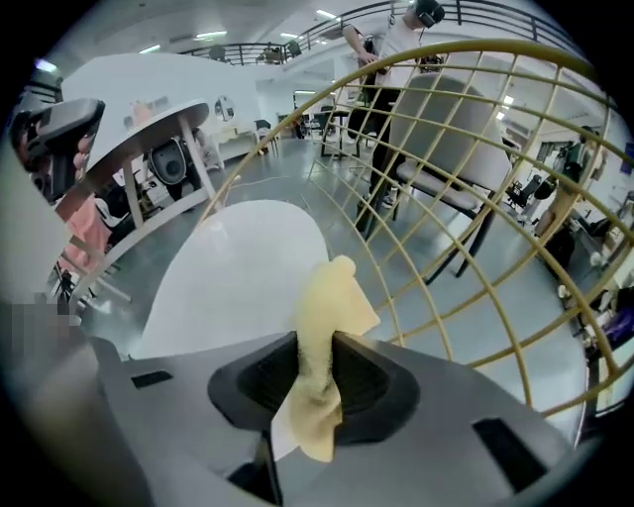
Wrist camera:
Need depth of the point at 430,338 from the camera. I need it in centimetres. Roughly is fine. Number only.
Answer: 51
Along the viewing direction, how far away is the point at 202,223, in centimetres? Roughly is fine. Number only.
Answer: 27
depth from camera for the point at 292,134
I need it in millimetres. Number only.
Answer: 4390
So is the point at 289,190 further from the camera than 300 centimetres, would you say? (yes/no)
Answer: no
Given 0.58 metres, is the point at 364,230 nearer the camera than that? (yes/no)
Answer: no
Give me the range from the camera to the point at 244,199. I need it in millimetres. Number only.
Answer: 1419
